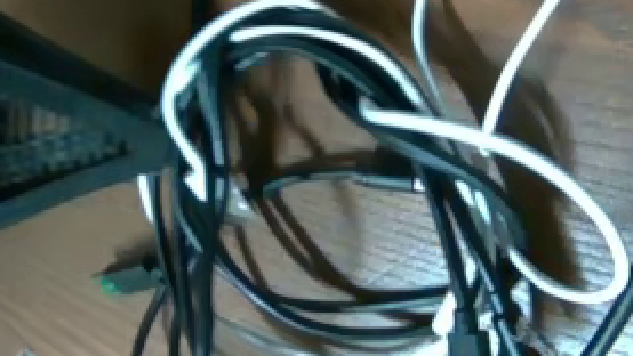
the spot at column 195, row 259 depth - 26.7 centimeters.
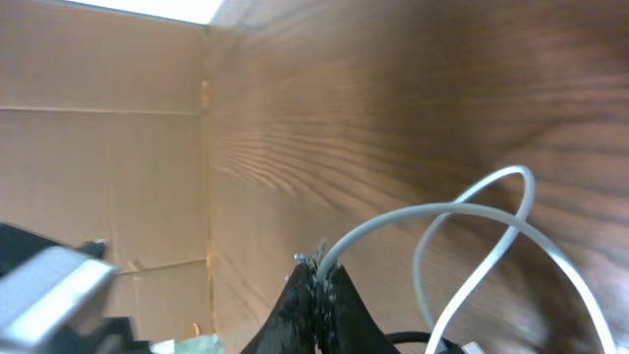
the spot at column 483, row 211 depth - 17.5 centimeters.
